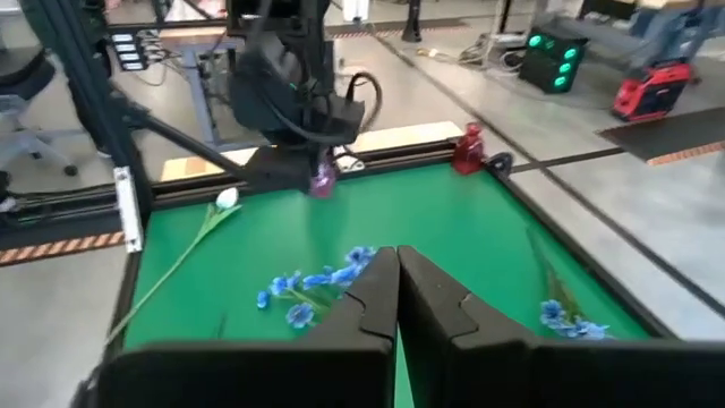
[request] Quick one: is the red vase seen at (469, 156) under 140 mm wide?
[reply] yes
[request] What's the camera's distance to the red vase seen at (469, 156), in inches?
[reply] 32.3 in
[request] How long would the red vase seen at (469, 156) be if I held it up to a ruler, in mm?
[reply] 115 mm
